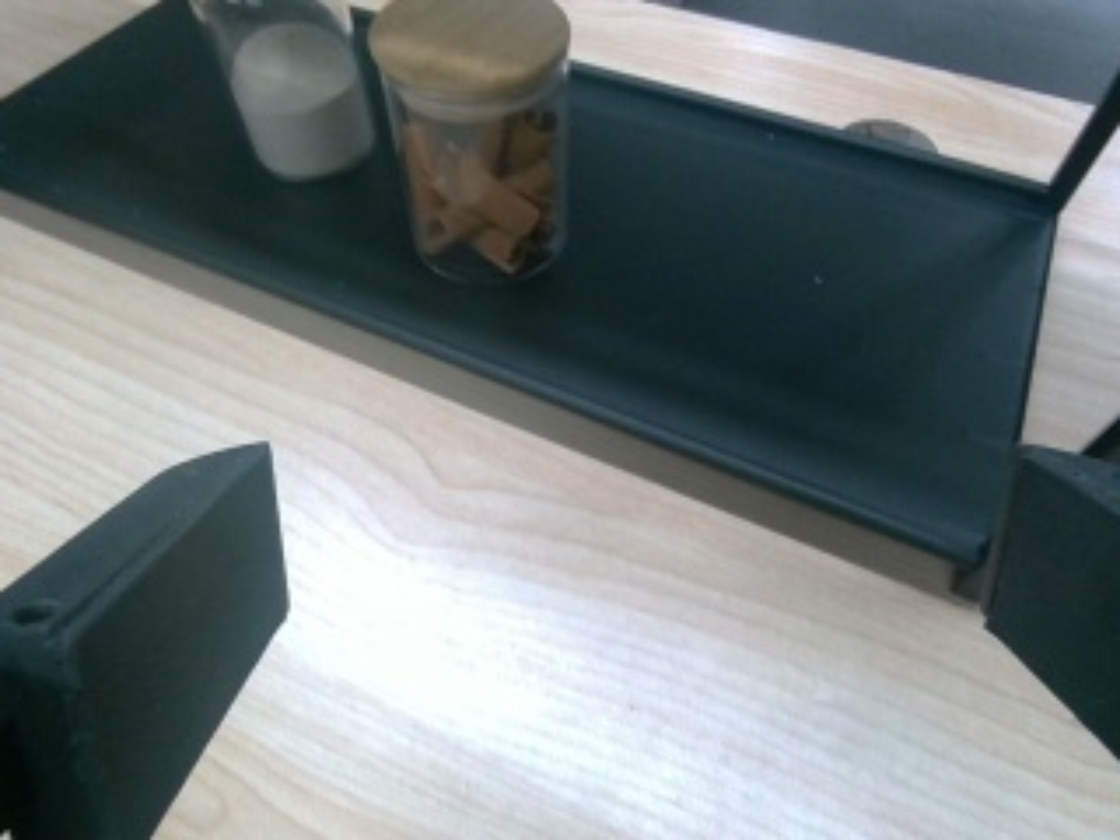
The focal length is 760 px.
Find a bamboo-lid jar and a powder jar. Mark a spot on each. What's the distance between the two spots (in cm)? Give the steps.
Bamboo-lid jar: at (481, 134), depth ≈ 25.3 cm
Powder jar: at (285, 82), depth ≈ 30.7 cm
Difference in the image plane ≈ 9.6 cm
Depth difference = 30.7 - 25.3 = 5.4 cm
Total distance = √(difference in the image plane² + depth difference²) = √(9.6² + 5.4²) = 11.0 cm
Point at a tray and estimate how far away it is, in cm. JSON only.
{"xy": [803, 316], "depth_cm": 29.6}
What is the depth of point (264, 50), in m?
0.30
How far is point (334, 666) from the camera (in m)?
0.23
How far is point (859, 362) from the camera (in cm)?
28.3
